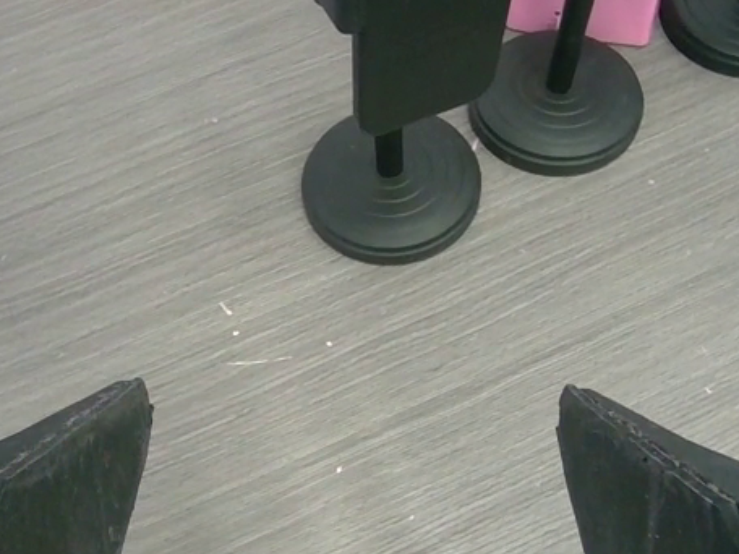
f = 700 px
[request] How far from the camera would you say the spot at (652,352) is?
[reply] 15.4 inches
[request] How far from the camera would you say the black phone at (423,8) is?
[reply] 10.9 inches
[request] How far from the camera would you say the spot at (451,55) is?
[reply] 12.0 inches
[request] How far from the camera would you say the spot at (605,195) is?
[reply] 17.4 inches
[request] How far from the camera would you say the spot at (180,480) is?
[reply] 14.7 inches
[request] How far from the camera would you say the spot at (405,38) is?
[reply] 11.2 inches
